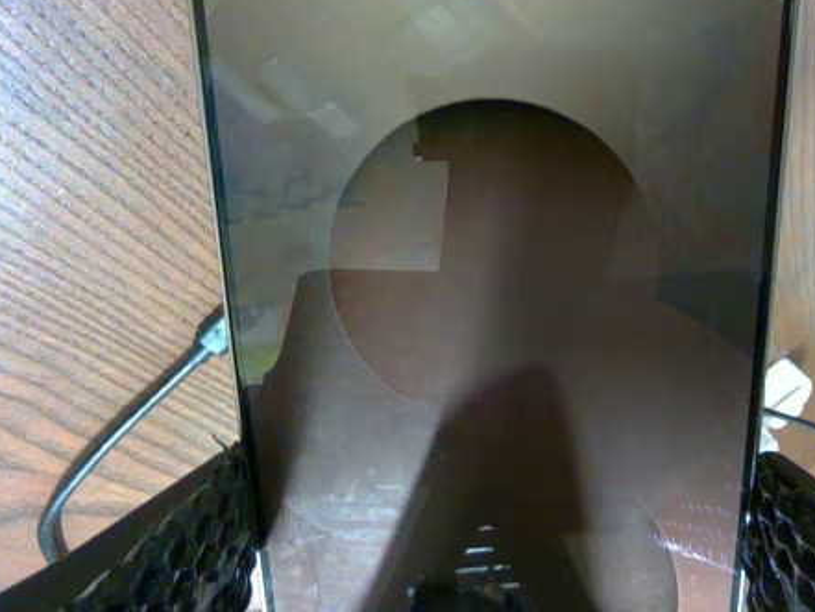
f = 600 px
Give me the in-plane correction for aiming the gripper at the phone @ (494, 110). (Unit: centimeters)
Right by 0.2 cm, up by 5.7 cm.
fingertips to the phone, forward component along the approach axis only? (Unit: centimeters)
1.1 cm.
